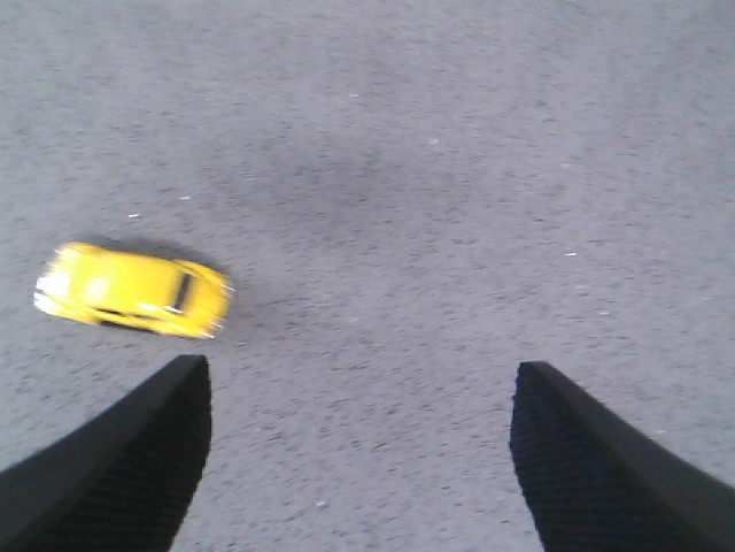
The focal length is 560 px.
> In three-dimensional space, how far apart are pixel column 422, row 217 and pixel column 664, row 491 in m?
0.328
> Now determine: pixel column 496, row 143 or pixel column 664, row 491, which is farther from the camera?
pixel column 496, row 143
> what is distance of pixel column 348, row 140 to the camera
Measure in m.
0.408
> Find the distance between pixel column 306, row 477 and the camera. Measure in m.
0.338
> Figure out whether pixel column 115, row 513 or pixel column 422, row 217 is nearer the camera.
pixel column 115, row 513
